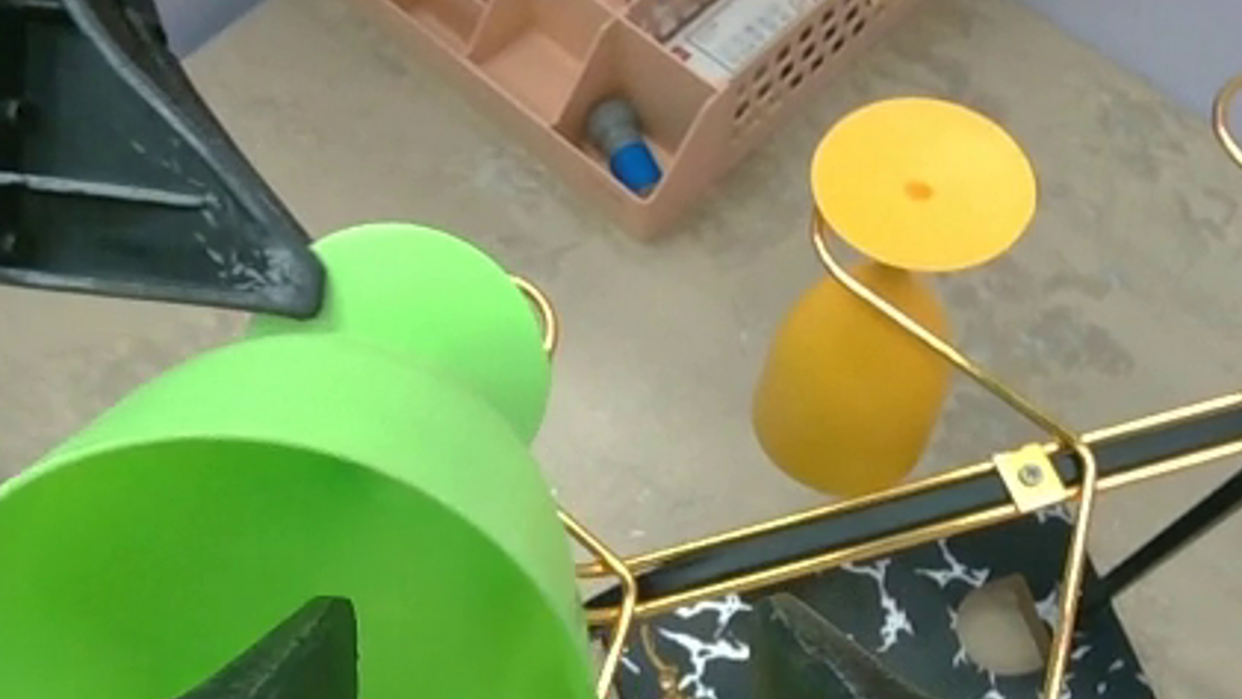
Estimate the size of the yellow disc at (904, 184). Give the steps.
Actual size ≈ 7.5 cm
Opposite edges: (812, 184), (1034, 184)
Size in pixels = 1034 - 812 = 222 px
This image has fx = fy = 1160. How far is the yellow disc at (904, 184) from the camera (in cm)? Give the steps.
Distance from the camera = focal length · actual size / size in pixels = 1160 · 7.5 / 222 = 39.2 cm
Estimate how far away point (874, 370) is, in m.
0.461
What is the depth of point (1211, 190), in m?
0.721
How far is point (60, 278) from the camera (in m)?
0.267
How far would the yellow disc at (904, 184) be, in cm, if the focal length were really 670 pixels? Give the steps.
Distance from the camera = focal length · actual size / size in pixels = 670 · 7.5 / 222 = 22.6 cm
